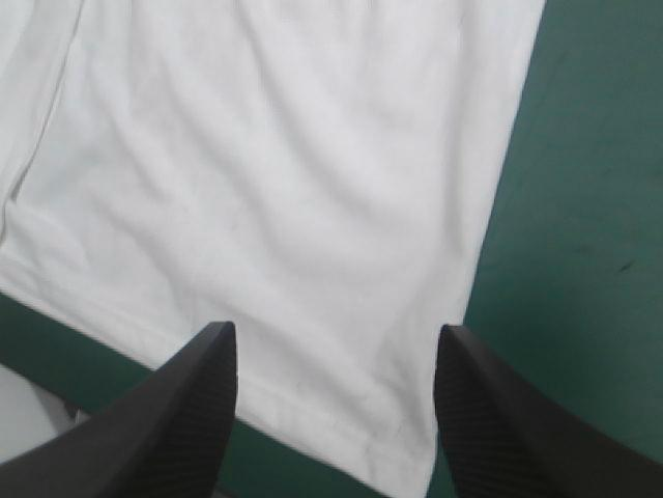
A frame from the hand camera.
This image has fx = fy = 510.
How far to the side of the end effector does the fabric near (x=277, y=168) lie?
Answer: That's 3.3 cm to the left.
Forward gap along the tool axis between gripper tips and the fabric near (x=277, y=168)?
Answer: 18.8 cm in the pointing direction.
